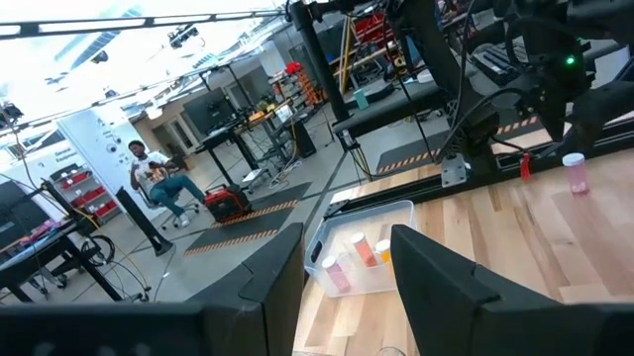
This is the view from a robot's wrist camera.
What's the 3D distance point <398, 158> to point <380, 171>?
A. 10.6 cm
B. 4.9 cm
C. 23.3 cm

C. 23.3 cm

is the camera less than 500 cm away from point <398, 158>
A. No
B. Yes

B. Yes

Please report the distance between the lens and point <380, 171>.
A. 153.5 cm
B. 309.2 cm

B. 309.2 cm

